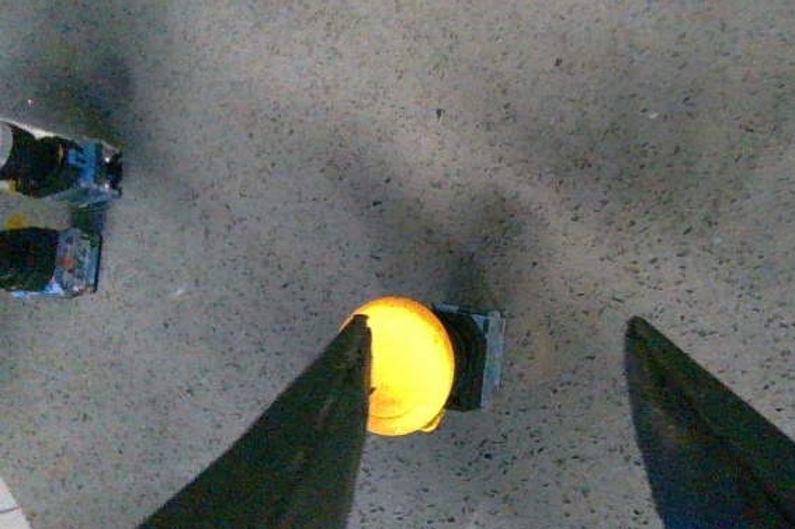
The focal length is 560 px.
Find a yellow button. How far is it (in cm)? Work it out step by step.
Location: (413, 362)
Opposite edges: (389, 298), (419, 429)
Apparent size = √((419 − 389)² + (429 − 298)²) = 134 px
True size ≈ 3.3 cm
Distance = focal length × true size / apparent size = 560 × 3.3 / 134 = 13.8 cm
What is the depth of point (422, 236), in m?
0.23
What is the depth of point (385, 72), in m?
0.25
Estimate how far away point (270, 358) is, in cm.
24.4
